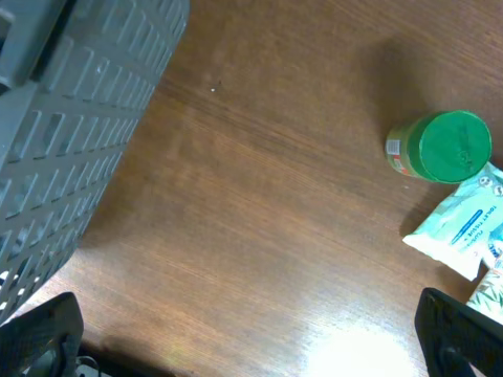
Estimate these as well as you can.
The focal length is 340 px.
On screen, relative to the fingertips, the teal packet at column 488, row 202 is higher.
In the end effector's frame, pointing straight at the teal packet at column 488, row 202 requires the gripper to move down.
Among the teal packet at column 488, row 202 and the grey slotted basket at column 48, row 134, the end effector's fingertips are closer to the grey slotted basket.
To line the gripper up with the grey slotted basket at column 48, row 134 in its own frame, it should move 4.1 inches left and 0.8 inches up.
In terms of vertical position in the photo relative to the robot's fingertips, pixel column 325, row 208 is further up.
